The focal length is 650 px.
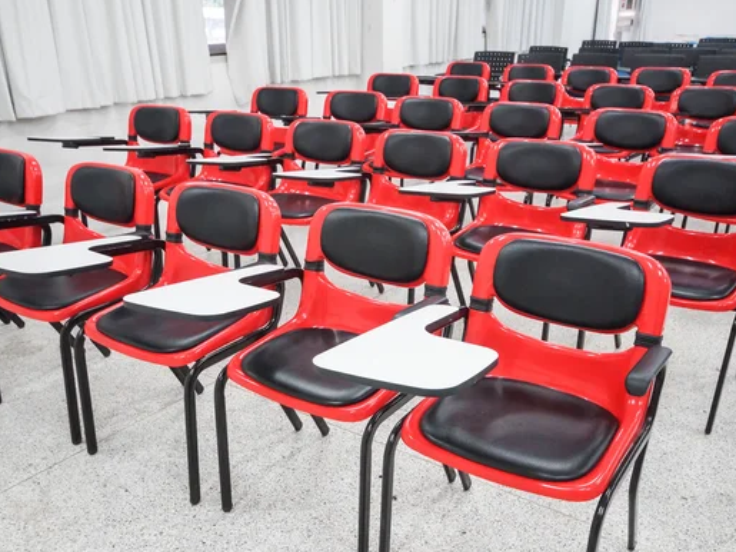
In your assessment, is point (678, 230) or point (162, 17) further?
point (162, 17)

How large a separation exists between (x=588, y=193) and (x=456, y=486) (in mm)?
1393

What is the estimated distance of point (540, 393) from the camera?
5.23 feet

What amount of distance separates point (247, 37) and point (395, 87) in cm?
154

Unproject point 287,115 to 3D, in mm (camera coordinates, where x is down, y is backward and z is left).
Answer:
(-1171, -4699, 583)

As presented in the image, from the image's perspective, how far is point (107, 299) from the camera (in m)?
2.17

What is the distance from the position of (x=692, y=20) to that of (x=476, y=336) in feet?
53.0

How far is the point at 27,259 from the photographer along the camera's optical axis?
1847mm

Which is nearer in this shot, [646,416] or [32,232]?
[646,416]

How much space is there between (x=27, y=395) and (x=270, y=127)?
1918 millimetres

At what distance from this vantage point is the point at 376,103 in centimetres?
446

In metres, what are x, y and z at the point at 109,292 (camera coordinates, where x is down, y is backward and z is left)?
(0.06, -2.18, 0.87)

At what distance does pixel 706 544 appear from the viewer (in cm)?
168

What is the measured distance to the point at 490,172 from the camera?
9.42ft

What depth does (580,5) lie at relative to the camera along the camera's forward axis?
1231 centimetres

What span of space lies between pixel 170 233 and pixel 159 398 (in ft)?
2.12

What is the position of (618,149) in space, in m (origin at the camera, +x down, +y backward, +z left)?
(-0.69, -3.51, -1.36)

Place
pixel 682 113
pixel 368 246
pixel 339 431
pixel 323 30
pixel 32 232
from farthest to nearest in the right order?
pixel 323 30, pixel 682 113, pixel 32 232, pixel 339 431, pixel 368 246

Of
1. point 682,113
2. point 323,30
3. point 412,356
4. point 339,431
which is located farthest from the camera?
point 323,30

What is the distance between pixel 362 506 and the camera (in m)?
1.50

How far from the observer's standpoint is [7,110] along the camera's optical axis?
4.30m

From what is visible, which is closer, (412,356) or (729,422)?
(412,356)

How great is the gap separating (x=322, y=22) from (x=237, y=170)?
379 cm
